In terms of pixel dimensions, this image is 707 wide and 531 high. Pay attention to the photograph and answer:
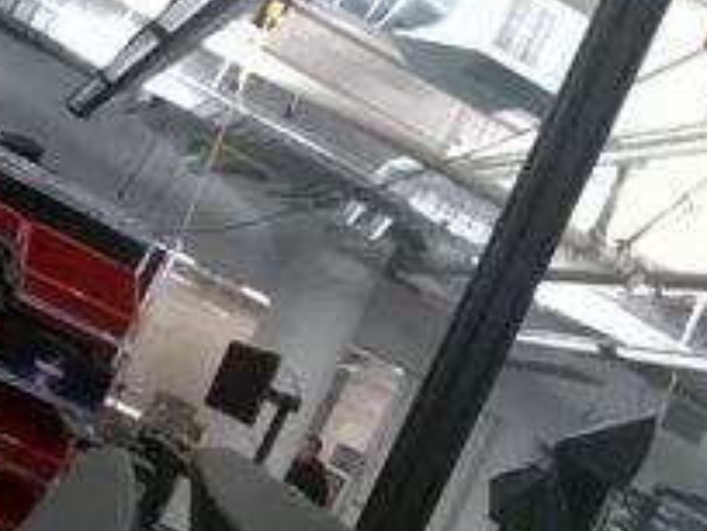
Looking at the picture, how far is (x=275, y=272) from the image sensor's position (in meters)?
4.940

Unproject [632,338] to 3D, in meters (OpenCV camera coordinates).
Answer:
(1.091, 0.306, 5.010)

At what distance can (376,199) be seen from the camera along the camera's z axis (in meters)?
4.927

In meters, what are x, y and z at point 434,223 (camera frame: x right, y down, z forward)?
(0.303, -0.169, 4.912)

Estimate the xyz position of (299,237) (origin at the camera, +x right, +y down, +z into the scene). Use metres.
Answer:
(-0.255, -0.120, 5.000)

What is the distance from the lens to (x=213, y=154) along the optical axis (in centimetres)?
485.7

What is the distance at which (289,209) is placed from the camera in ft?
16.347

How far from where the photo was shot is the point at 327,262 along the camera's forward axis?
503.1 cm

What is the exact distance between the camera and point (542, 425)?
16.729 feet

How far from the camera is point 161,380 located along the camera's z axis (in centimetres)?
430.4

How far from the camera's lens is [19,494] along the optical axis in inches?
146.02

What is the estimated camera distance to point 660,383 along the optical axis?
502.1cm
